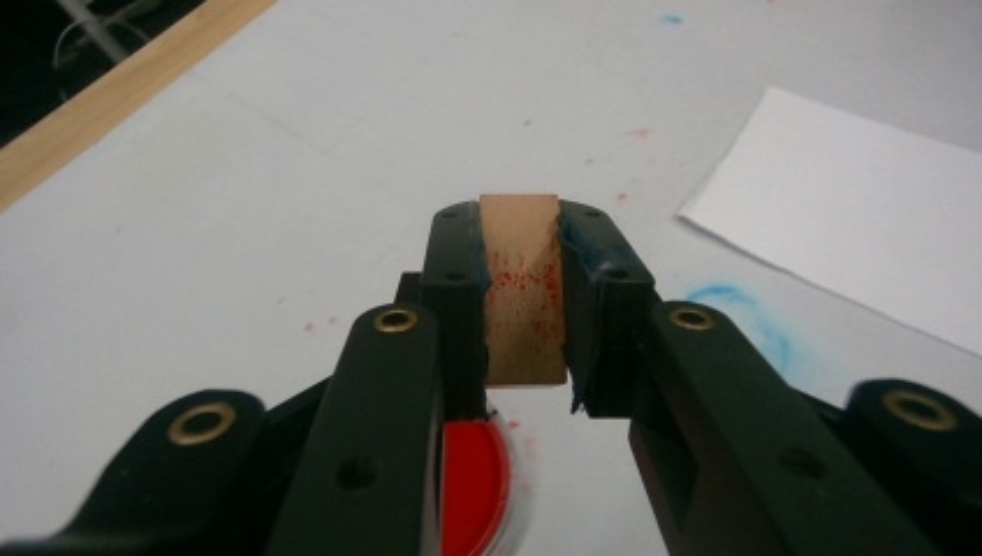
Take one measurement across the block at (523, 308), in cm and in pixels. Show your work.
Physical span: about 4.0 cm
Opposite edges: (519, 196), (527, 386)
Apparent span = sqrt((527 - 519)^2 + (386 - 196)^2) = 190 px
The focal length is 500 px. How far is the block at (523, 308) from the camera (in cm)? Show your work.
Distance from the camera = focal length * physical span / apparent span = 500 * 4.0 / 190 = 10.5 cm
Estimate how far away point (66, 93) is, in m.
1.415
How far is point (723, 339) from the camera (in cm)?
7.4
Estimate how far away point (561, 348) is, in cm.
10.3
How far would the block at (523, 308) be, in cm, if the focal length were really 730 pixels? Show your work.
Distance from the camera = focal length * physical span / apparent span = 730 * 4.0 / 190 = 15.4 cm
